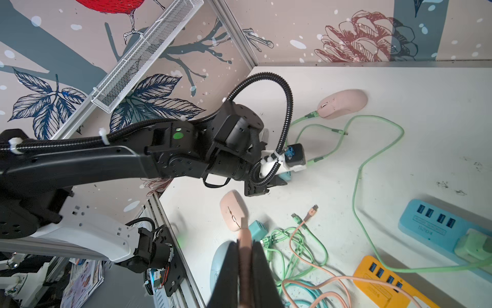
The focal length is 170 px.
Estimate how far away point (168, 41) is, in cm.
55.7
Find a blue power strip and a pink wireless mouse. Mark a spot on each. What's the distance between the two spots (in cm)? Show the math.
Blue power strip: at (431, 221), depth ≈ 25.0 cm
Pink wireless mouse: at (341, 104), depth ≈ 42.3 cm
Difference in the image plane ≈ 20.7 cm
Depth difference = 42.3 − 25.0 = 17.3 cm
Total distance = √(difference in the image plane² + depth difference²) = √(20.7² + 17.3²) = 27.0 cm
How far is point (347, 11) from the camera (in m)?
0.445
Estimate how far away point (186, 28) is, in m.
0.652
